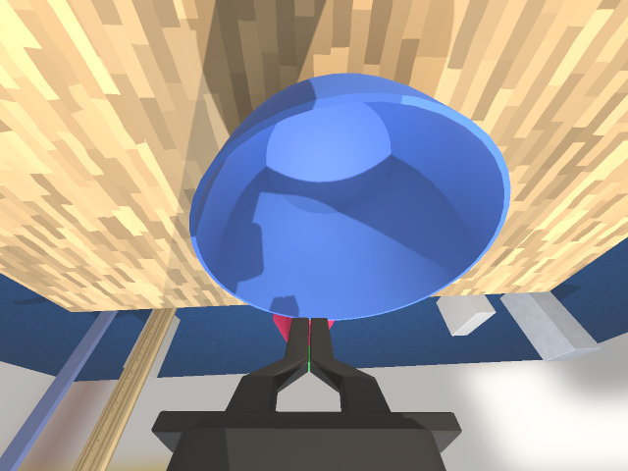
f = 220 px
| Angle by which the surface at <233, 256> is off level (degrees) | 88 degrees |
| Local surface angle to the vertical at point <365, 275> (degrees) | 5 degrees |
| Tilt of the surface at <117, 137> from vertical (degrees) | 90 degrees |
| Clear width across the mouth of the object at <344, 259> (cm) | 16.2 cm |
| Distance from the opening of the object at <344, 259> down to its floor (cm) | 11.5 cm |
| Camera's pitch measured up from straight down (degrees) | 45 degrees |
